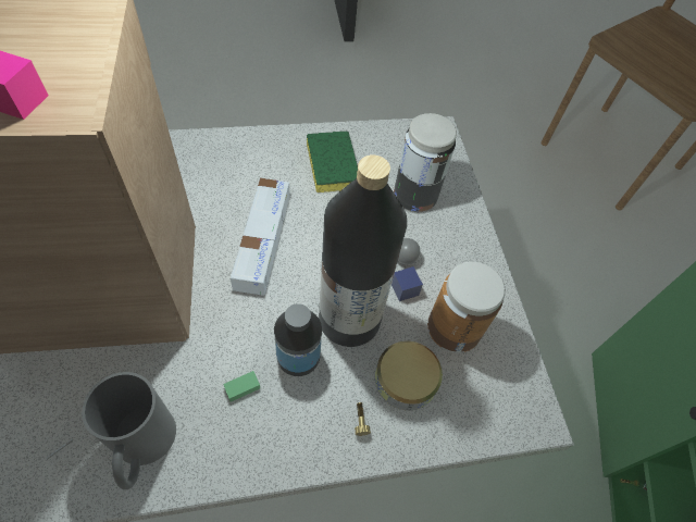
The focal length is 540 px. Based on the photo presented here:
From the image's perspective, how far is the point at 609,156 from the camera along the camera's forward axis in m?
2.098

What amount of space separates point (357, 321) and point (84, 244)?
316 millimetres

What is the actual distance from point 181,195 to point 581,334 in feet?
4.491

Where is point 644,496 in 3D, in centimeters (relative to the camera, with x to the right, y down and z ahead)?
(77.6, 61.7, 139.0)

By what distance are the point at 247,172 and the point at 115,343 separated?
0.341 meters

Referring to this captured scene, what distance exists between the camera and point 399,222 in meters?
0.547

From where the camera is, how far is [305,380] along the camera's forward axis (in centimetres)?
70.8

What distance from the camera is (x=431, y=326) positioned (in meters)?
0.737

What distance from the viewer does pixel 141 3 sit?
2400 millimetres

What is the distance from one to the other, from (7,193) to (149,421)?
25.8 cm

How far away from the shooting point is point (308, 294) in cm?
77.7

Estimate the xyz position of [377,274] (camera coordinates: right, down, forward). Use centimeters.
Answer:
(3.2, 1.5, 58.4)

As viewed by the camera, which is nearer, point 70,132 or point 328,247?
point 70,132

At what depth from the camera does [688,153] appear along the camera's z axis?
201.8cm

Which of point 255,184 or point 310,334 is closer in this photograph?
point 310,334

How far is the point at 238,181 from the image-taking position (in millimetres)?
882
